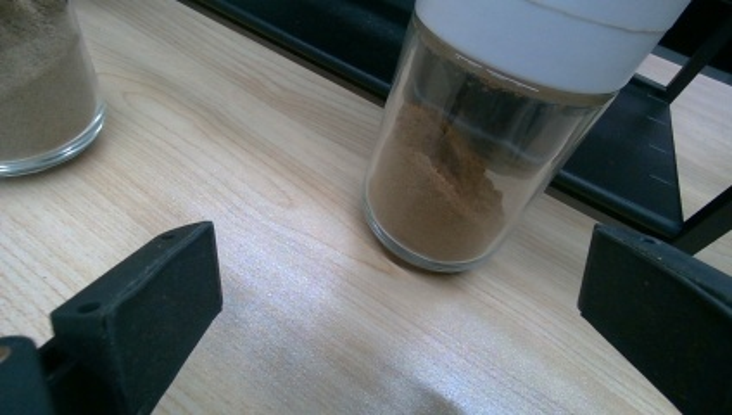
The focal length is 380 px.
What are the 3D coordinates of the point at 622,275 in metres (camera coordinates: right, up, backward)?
(0.053, -0.014, -0.077)

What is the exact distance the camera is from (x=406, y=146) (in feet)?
0.375

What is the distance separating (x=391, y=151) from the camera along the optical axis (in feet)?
0.400

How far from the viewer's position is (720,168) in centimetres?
26.6

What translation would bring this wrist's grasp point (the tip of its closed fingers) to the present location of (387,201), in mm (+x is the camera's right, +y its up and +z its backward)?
(-1, 9, -20)

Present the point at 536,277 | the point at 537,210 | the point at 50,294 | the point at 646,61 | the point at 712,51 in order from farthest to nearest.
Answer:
1. the point at 646,61
2. the point at 712,51
3. the point at 537,210
4. the point at 536,277
5. the point at 50,294

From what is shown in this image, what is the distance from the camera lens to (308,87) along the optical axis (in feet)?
0.717

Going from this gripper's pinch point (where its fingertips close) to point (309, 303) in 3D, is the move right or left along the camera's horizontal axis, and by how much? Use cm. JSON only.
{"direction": "left", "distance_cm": 2.7}

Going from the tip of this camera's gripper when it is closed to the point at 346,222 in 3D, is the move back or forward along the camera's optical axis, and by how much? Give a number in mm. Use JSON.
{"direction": "forward", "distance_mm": 42}

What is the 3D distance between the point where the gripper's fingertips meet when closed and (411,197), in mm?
15

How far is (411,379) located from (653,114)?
0.281 metres

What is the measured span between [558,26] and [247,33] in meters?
0.223

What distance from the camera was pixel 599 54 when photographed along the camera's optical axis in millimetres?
77

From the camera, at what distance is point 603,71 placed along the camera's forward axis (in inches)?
3.19

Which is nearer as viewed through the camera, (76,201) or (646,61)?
(76,201)

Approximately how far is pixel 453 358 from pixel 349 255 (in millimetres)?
51

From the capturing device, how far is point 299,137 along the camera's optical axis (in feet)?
0.608

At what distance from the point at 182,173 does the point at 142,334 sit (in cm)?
10.5

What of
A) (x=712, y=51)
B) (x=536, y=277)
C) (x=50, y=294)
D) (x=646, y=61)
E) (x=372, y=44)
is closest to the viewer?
(x=50, y=294)

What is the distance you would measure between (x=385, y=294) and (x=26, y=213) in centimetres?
12.5

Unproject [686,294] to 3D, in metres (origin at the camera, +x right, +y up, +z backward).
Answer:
(0.055, -0.015, -0.064)

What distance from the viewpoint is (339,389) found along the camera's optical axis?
109mm

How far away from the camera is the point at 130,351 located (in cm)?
5.8

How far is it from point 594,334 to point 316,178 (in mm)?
128

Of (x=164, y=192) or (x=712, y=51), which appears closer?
(x=164, y=192)

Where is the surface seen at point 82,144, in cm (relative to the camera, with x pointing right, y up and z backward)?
(-10.7, 2.4, -14.0)

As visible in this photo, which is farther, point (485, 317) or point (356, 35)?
point (356, 35)
